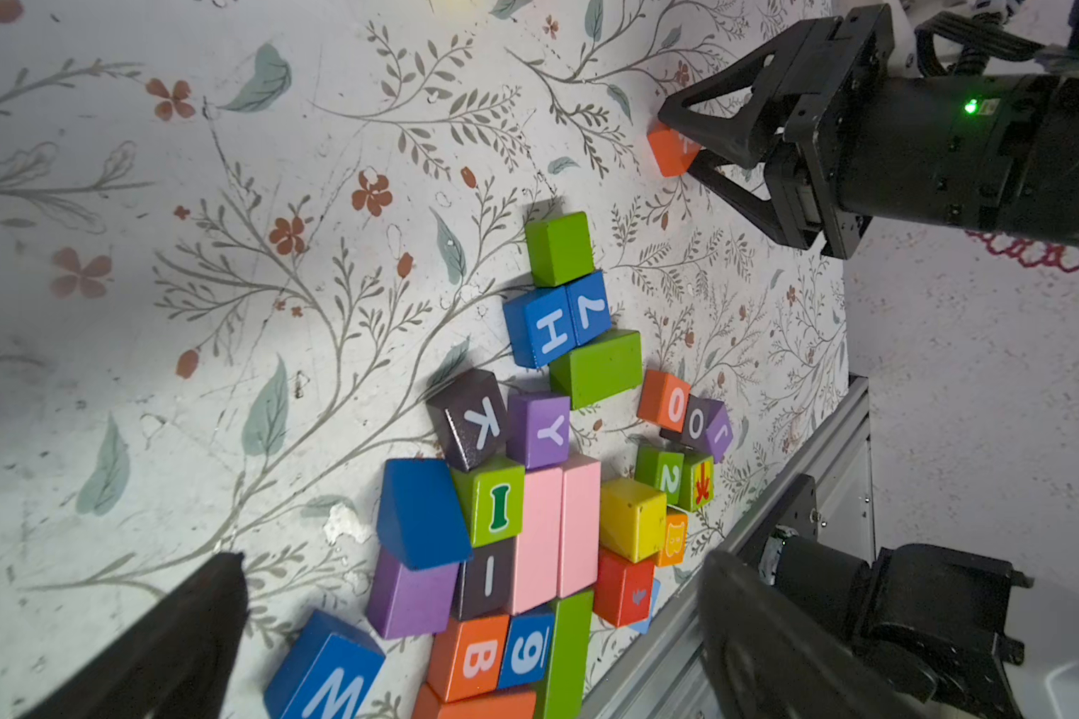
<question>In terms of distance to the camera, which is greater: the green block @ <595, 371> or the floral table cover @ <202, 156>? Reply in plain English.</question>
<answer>Depth comparison of the green block @ <595, 371> and the floral table cover @ <202, 156>: the farther is the green block.</answer>
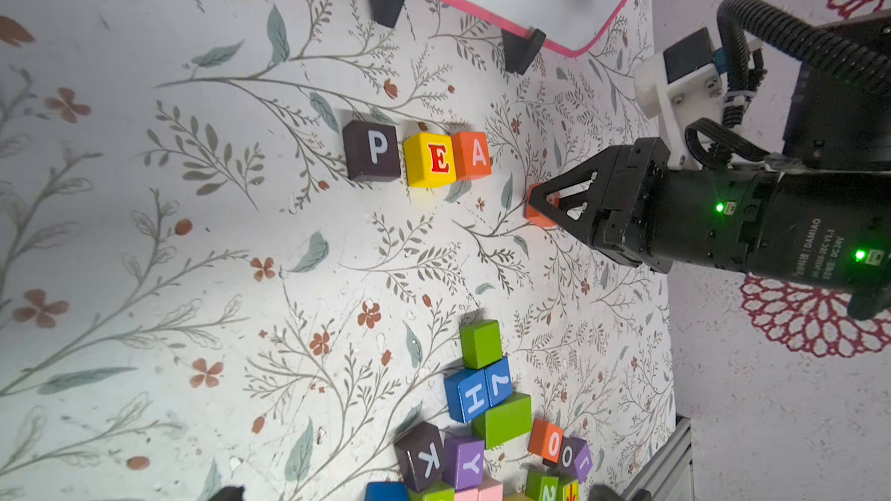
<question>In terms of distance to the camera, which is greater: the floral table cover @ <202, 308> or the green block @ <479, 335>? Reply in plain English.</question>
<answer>Depth comparison of the floral table cover @ <202, 308> and the green block @ <479, 335>: the farther is the green block.</answer>
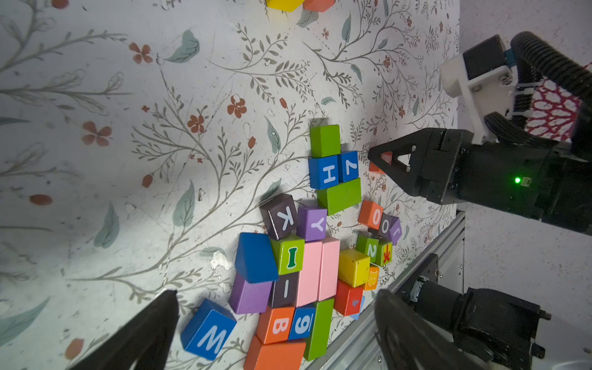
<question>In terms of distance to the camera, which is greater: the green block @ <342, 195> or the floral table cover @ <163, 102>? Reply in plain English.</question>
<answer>Depth comparison of the green block @ <342, 195> and the floral table cover @ <163, 102>: the farther is the green block.</answer>
